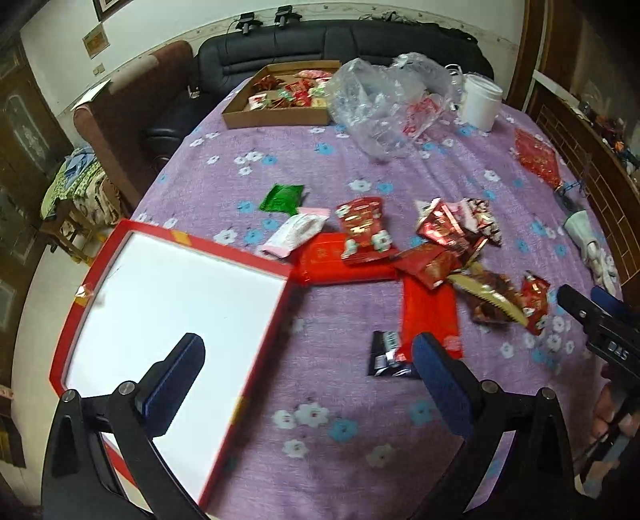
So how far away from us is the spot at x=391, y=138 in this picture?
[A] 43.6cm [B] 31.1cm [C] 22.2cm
[B] 31.1cm
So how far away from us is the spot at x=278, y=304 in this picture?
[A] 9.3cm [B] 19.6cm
[B] 19.6cm
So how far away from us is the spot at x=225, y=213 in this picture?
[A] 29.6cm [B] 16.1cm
[A] 29.6cm
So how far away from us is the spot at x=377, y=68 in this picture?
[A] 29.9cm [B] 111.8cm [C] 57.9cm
[A] 29.9cm
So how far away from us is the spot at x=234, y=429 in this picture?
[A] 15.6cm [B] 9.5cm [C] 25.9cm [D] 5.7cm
[A] 15.6cm
